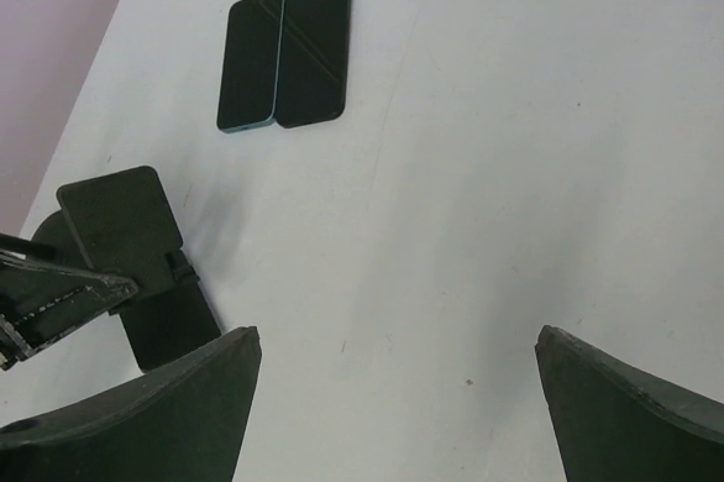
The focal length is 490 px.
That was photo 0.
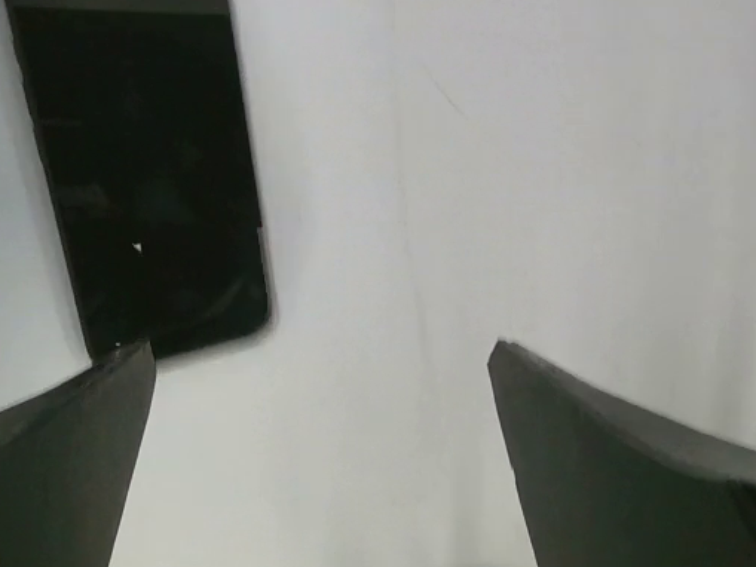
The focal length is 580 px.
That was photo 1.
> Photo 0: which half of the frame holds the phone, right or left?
Left
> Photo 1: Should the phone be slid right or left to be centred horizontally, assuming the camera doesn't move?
Right
